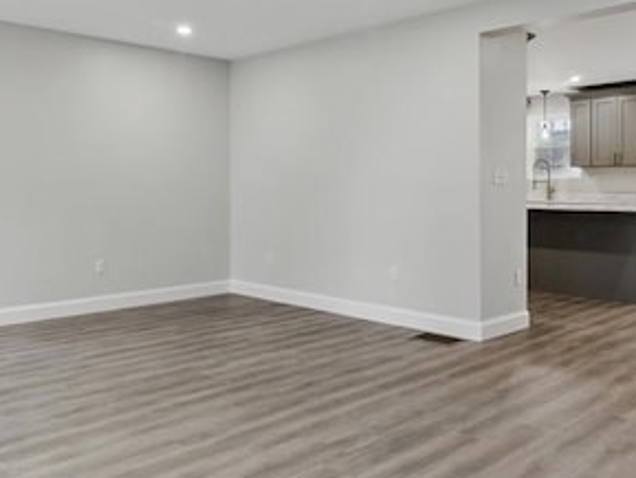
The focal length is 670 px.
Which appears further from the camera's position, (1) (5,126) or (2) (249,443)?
(1) (5,126)

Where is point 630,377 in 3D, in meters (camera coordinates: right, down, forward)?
(1.92, 0.85, 3.96)

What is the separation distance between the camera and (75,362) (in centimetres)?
471

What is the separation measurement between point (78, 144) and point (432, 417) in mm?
4414

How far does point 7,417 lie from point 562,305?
15.7ft

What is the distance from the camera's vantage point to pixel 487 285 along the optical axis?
5.03 meters

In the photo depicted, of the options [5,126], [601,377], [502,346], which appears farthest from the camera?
[5,126]

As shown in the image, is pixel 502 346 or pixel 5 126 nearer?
pixel 502 346

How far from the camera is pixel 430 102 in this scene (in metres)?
5.28

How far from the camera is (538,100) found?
9557 millimetres

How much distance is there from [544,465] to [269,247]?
4.55 meters

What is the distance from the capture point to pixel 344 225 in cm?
613

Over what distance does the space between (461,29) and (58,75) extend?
11.9 ft

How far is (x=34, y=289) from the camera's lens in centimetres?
616

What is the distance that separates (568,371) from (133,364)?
2841mm

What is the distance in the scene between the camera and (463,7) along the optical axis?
496 cm

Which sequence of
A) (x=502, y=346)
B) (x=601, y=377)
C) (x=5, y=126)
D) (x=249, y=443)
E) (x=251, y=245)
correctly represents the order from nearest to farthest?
1. (x=249, y=443)
2. (x=601, y=377)
3. (x=502, y=346)
4. (x=5, y=126)
5. (x=251, y=245)

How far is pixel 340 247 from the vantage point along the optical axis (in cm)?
619

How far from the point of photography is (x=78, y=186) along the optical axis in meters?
6.37

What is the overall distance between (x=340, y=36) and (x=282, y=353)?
300 centimetres

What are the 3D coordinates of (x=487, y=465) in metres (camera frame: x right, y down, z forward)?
(0.73, 0.96, 2.82)

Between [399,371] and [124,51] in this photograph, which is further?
[124,51]

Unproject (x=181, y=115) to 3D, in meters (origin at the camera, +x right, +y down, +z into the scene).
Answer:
(-1.39, -1.29, 7.03)
